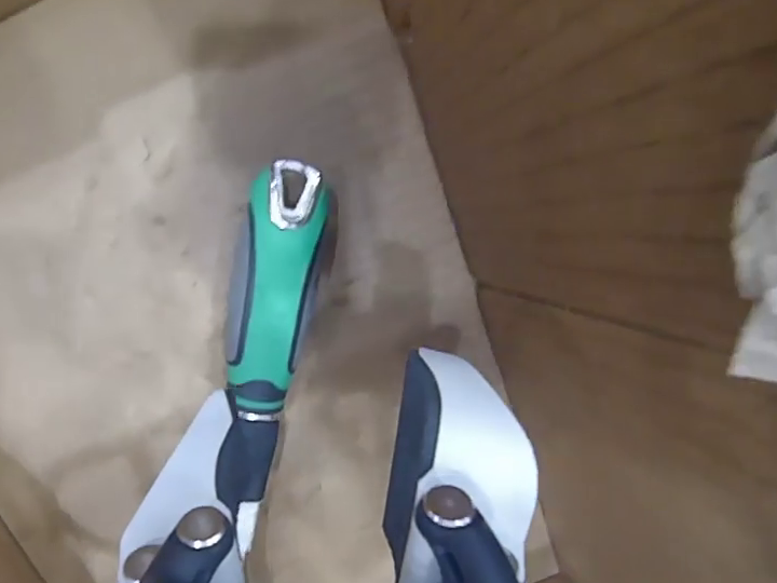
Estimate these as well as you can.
Before I do anything, I need to know how wide the green handle is.
A) 0.048 m
B) 0.018 m
C) 0.030 m

C

Estimate the actual length of the green handle.
A) 0.087 m
B) 0.041 m
C) 0.019 m

A

How far into the scene is the green handle, counting from the camera?
A) 0.338 m
B) 0.172 m

B

